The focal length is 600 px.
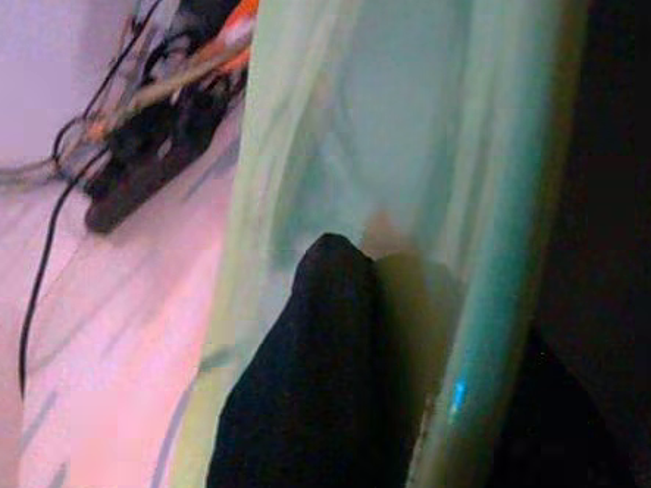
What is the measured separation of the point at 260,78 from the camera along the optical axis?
20.6 cm

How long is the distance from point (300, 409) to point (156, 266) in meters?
0.38

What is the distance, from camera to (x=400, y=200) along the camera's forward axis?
0.314ft

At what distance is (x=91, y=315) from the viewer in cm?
49.9

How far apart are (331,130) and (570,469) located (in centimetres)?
9.7

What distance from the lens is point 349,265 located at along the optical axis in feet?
0.26

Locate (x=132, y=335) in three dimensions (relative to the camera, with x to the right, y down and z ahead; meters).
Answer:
(-0.125, 0.059, 0.390)

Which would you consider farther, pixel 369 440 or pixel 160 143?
pixel 160 143

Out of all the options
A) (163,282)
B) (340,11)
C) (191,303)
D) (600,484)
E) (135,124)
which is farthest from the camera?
(135,124)

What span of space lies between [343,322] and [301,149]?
93 mm

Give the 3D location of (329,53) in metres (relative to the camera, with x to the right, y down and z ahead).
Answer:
(0.001, -0.050, 0.152)

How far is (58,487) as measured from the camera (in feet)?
1.16

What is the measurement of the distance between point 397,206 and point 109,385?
1.082 ft

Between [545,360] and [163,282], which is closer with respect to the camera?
[545,360]

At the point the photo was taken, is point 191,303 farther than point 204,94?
No

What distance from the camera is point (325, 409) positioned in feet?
0.20

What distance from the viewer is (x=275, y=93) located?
0.19 metres

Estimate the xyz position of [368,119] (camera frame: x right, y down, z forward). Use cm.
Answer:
(0.9, -2.6, 12.3)

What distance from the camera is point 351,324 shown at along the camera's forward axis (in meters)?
0.07

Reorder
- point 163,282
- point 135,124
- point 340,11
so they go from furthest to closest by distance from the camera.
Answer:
point 135,124, point 163,282, point 340,11

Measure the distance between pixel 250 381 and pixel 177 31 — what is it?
649 mm

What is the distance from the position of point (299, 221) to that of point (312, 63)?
0.05 metres

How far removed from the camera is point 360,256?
82 millimetres
